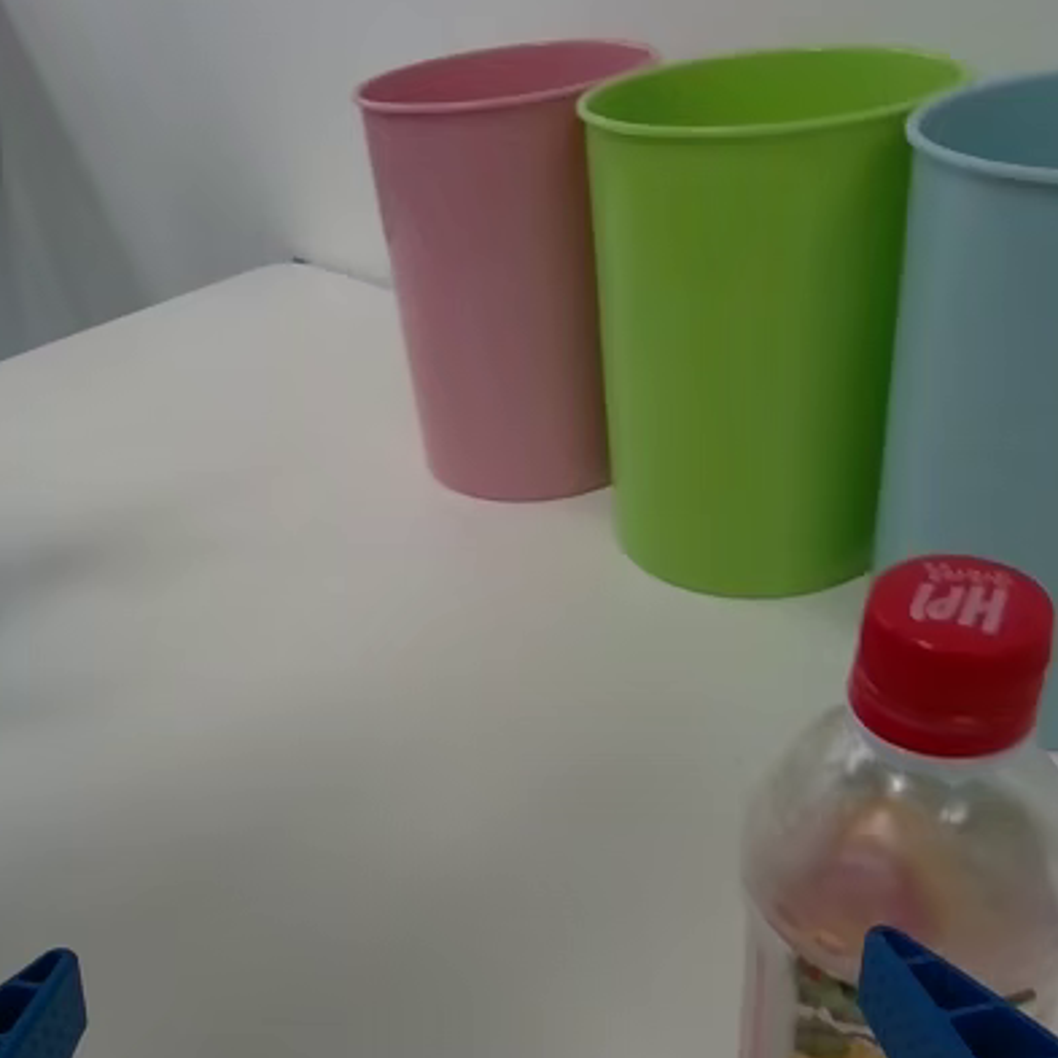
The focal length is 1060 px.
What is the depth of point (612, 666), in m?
0.51
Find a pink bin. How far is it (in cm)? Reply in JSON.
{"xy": [483, 192], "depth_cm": 52.9}
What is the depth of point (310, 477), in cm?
70.3
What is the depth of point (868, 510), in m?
0.51
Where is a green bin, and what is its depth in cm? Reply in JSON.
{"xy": [747, 259], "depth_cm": 42.8}
